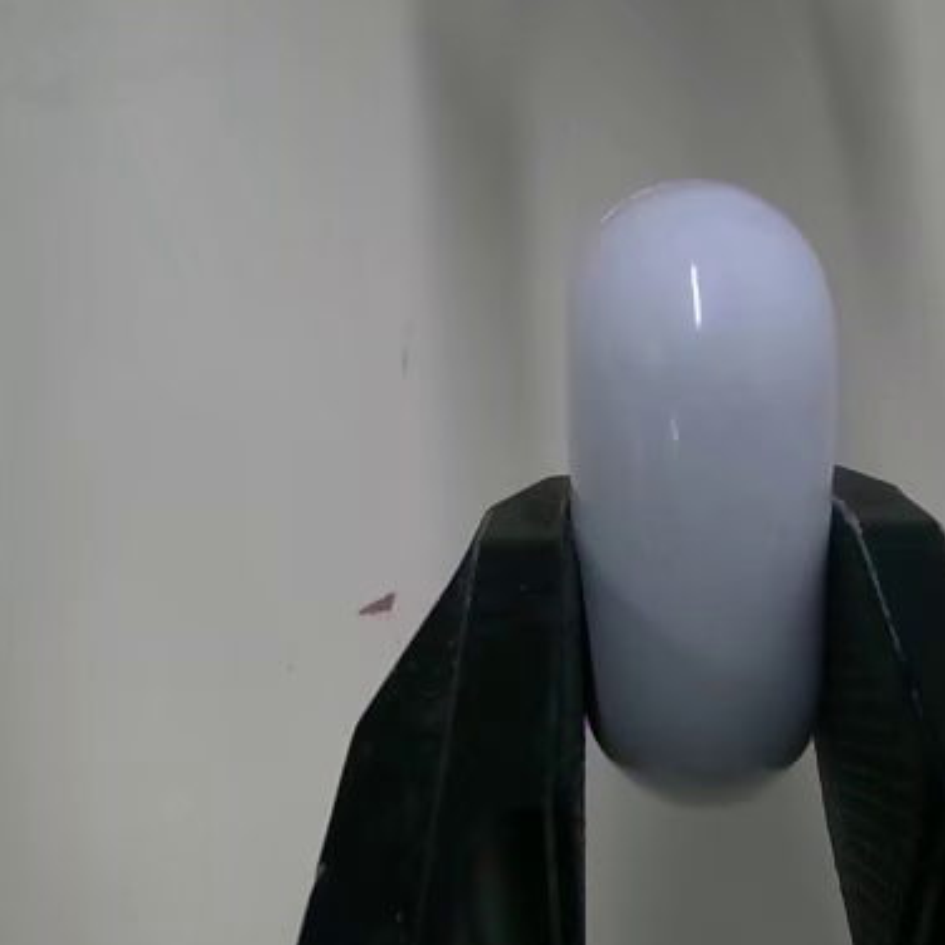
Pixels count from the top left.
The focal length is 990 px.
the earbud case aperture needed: 0.020 m
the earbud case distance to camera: 0.071 m
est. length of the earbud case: 0.049 m
